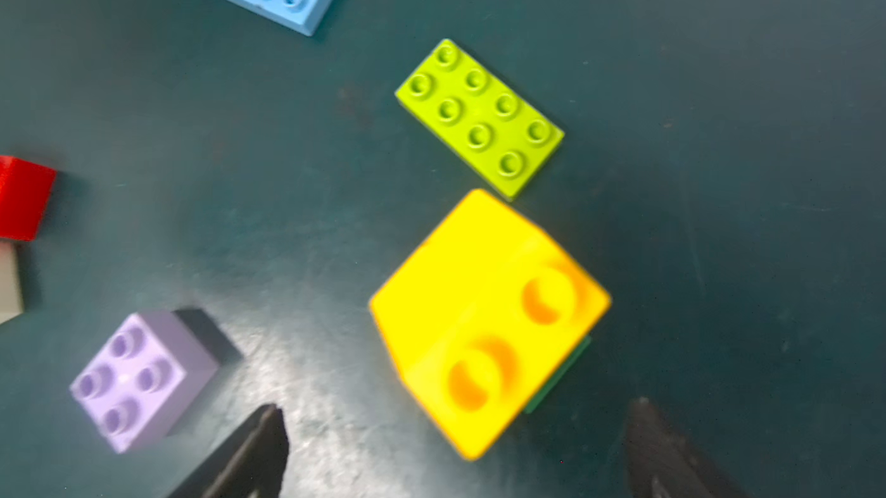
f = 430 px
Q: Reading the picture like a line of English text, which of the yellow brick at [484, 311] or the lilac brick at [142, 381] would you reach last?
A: The yellow brick.
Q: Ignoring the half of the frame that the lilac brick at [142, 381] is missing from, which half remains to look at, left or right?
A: Left.
